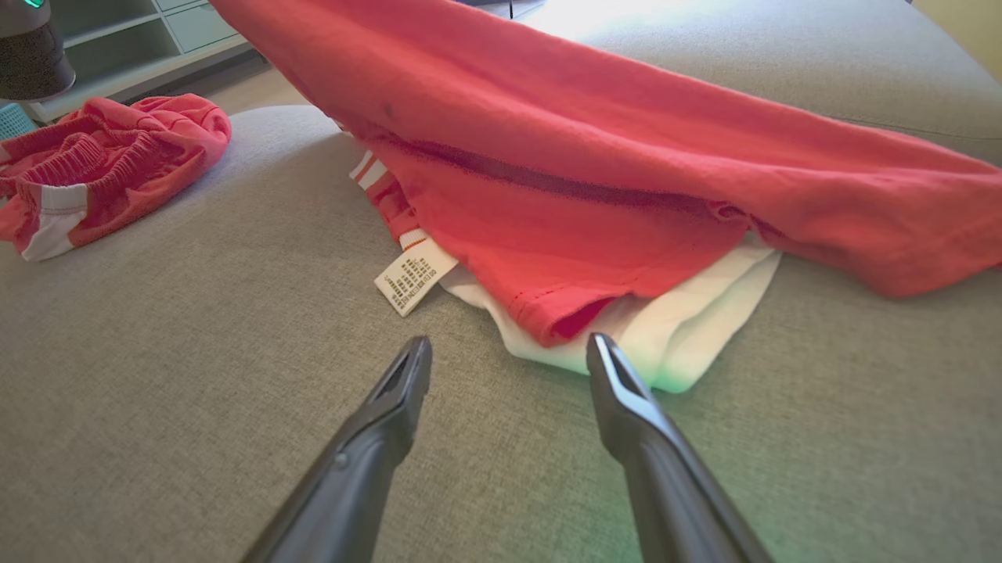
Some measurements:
Q: What depth would a depth sensor at the camera report for the small white label seen at (423, 264), in centimetres? Just the number.
A: 17.3
Q: The garment seen at (589, 169) is how far from the small white label seen at (423, 264), in centimetres? Just the number.
A: 8.3
Q: What is the depth value of the garment seen at (589, 169), in centimetres? Just the number.
A: 16.5
Q: Before the grasp: does the small white label seen at (423, 264) fit within a 2 cm grip aperture?
A: No
